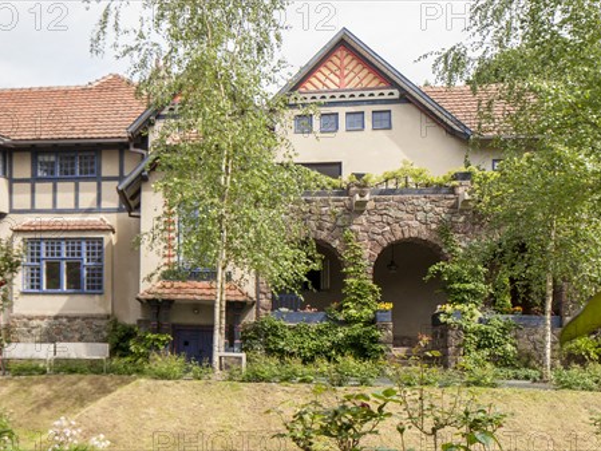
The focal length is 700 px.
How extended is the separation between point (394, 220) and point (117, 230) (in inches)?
333

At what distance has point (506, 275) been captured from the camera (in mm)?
15875

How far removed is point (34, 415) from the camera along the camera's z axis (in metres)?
13.3

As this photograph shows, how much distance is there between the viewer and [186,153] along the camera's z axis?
49.5 ft

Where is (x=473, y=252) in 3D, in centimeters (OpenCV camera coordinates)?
(420, 65, 1709)

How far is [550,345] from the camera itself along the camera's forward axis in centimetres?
1622

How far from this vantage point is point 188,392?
43.1 ft

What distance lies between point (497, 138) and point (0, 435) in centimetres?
1161

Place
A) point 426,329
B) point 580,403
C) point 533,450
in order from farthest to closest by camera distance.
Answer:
point 426,329 → point 580,403 → point 533,450

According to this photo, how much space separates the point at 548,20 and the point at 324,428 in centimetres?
1234

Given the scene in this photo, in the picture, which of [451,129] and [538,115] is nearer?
[538,115]

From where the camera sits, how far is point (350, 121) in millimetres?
20197

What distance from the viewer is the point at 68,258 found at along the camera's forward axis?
20388 millimetres

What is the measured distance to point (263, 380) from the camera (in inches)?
546

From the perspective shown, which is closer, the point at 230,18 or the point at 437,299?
the point at 230,18

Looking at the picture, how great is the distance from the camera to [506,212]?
1486 centimetres

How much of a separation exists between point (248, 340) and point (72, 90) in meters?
11.5

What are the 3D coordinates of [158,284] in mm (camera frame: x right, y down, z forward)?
(-3778, 1568, 18477)

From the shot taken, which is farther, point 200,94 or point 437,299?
point 437,299

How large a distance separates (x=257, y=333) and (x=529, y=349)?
6.58 metres

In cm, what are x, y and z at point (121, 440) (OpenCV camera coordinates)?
(-287, 344, 1107)

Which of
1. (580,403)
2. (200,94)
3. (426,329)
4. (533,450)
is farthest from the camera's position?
(426,329)

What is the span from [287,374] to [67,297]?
9233 millimetres
